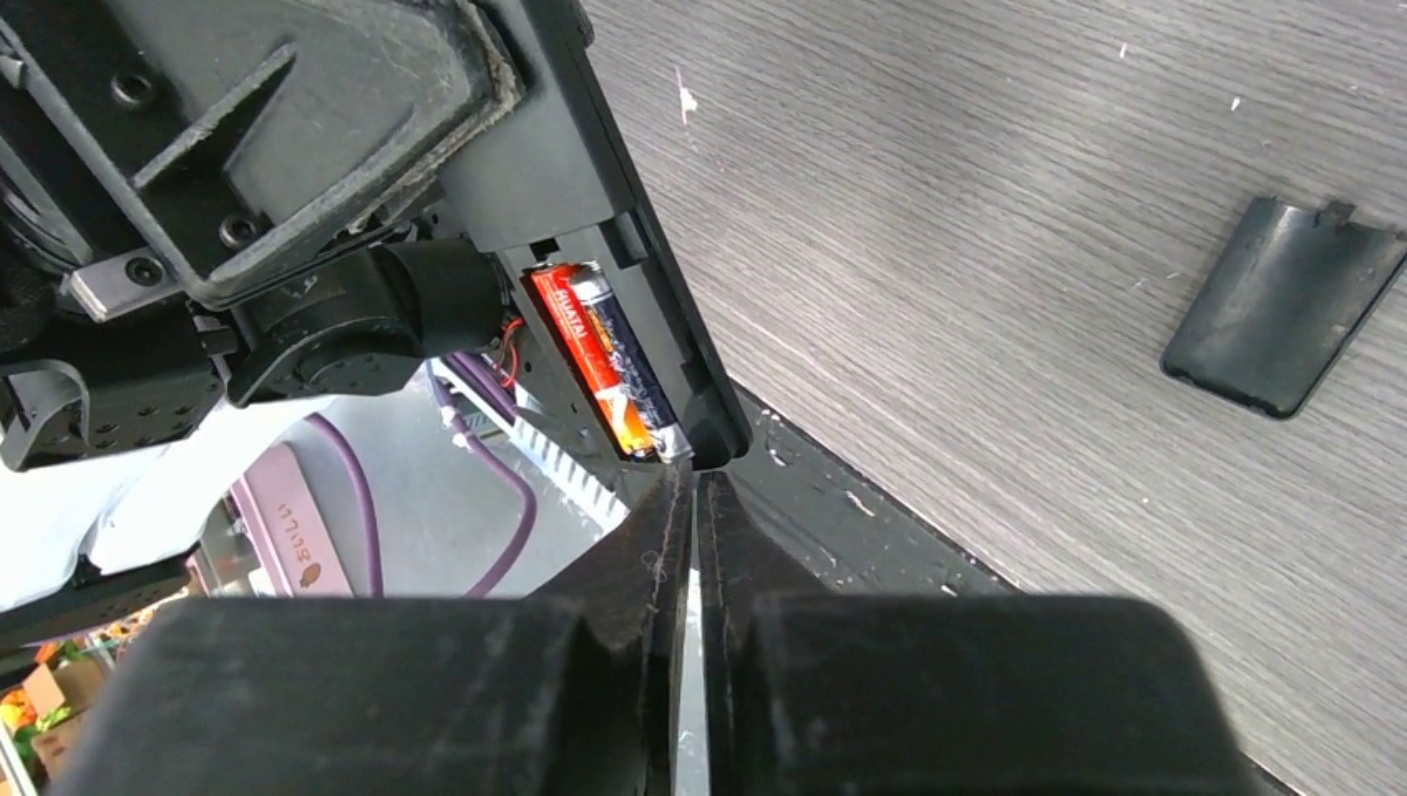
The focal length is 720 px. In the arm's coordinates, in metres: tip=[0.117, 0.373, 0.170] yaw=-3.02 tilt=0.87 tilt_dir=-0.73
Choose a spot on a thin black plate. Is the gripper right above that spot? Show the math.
Thin black plate: at (1306, 269)
Going straight down, the gripper lands at: (955, 358)
Error right in the image ≈ 0.096 m
Error up in the image ≈ 0.039 m
Image right, in the arm's axes = (cos(yaw), sin(yaw)) = (cos(-3.02), sin(-3.02)) = (-0.993, -0.121)
Image up, in the arm's axes = (-sin(yaw), cos(yaw)) = (0.121, -0.993)
Move = error right × image right + error up × image up = 0.096 × (-0.993, -0.121) + 0.039 × (0.121, -0.993) = (-0.091, -0.050) m
Target = tip + move = (0.117, 0.373) + (-0.091, -0.050) = (0.026, 0.323) m
Distance to move = √((-0.091)² + (-0.050)²) = 0.104 m
Lined up (within 0.02 m)? 0.104 ≥ 0.02, so no
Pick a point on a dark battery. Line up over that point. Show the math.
Dark battery: at (593, 291)
Going straight down, the gripper lands at: (955, 358)
Error right in the image ≈ -0.007 m
Error up in the image ≈ 0.040 m
Image right, in the arm's axes = (cos(yaw), sin(yaw)) = (cos(-3.02), sin(-3.02)) = (-0.993, -0.121)
Image up, in the arm's axes = (-sin(yaw), cos(yaw)) = (0.121, -0.993)
Move = error right × image right + error up × image up = -0.007 × (-0.993, -0.121) + 0.040 × (0.121, -0.993) = (0.012, -0.039) m
Target = tip + move = (0.117, 0.373) + (0.012, -0.039) = (0.129, 0.334) m
Distance to move = √(0.012² + (-0.039)²) = 0.041 m
Lined up already (within 0.02 m)? 0.041 ≥ 0.02, so no
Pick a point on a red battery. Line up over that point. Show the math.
Red battery: at (550, 281)
Going straight down, the gripper lands at: (955, 358)
Error right in the image ≈ -0.017 m
Error up in the image ≈ 0.041 m
Image right, in the arm's axes = (cos(yaw), sin(yaw)) = (cos(-3.02), sin(-3.02)) = (-0.993, -0.121)
Image up, in the arm's axes = (-sin(yaw), cos(yaw)) = (0.121, -0.993)
Move = error right × image right + error up × image up = -0.017 × (-0.993, -0.121) + 0.041 × (0.121, -0.993) = (0.022, -0.039) m
Target = tip + move = (0.117, 0.373) + (0.022, -0.039) = (0.139, 0.334) m
Distance to move = √(0.022² + (-0.039)²) = 0.045 m
Lined up already (within 0.02 m)? 0.045 ≥ 0.02, so no
